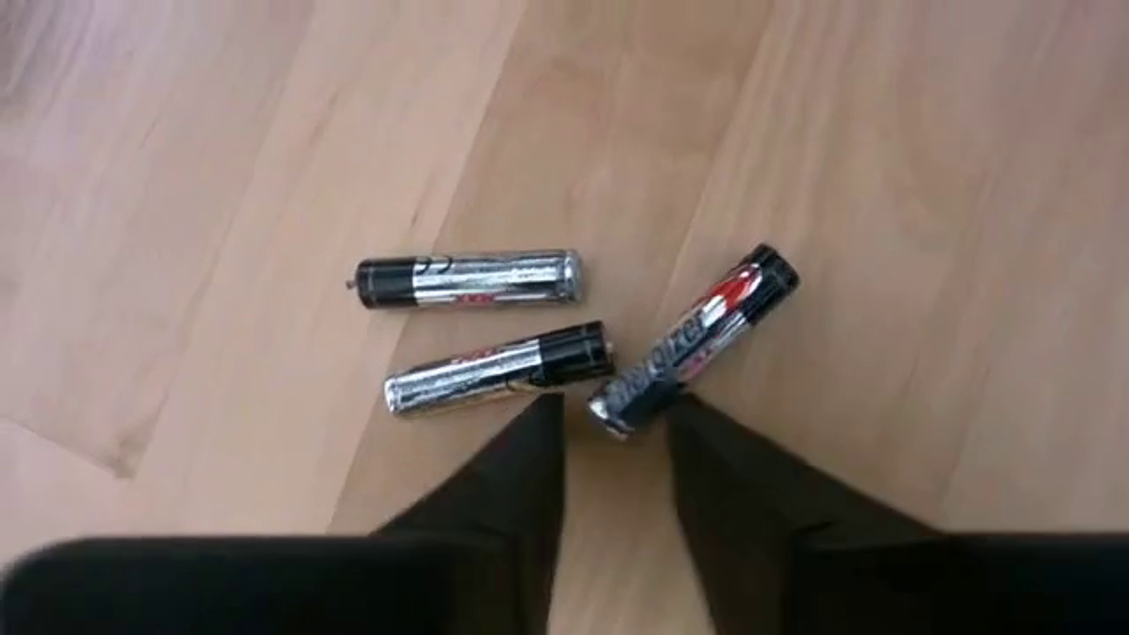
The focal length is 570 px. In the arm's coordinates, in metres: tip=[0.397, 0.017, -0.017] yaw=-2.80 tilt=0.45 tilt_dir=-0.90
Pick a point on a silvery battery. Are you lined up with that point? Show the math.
Silvery battery: at (507, 276)
Spot straight below the gripper: (622, 422)
Error right in the picture ≈ -0.017 m
Error up in the picture ≈ 0.026 m
Picture right, in the arm's axes = (cos(yaw), sin(yaw)) = (cos(-2.80), sin(-2.80)) = (-0.942, -0.335)
Picture up, in the arm's axes = (-sin(yaw), cos(yaw)) = (0.335, -0.942)
Move = error right · picture right + error up · picture up = -0.017 · (-0.942, -0.335) + 0.026 · (0.335, -0.942) = (0.025, -0.019) m
Target = tip + move = (0.397, 0.017) + (0.025, -0.019) = (0.422, -0.002) m
Length of the move = √(0.025² + (-0.019)²) = 0.031 m
Lined up (within 0.02 m)? 0.031 ≥ 0.02, so no
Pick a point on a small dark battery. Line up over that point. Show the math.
Small dark battery: at (759, 283)
Spot straight below the gripper: (622, 422)
Error right in the picture ≈ 0.023 m
Error up in the picture ≈ 0.024 m
Picture right, in the arm's axes = (cos(yaw), sin(yaw)) = (cos(-2.80), sin(-2.80)) = (-0.942, -0.335)
Picture up, in the arm's axes = (-sin(yaw), cos(yaw)) = (0.335, -0.942)
Move = error right · picture right + error up · picture up = 0.023 · (-0.942, -0.335) + 0.024 · (0.335, -0.942) = (-0.014, -0.030) m
Target = tip + move = (0.397, 0.017) + (-0.014, -0.030) = (0.383, -0.013) m
Length of the move = √((-0.014)² + (-0.030)²) = 0.033 m
Already lined up (within 0.02 m)? 0.033 ≥ 0.02, so no
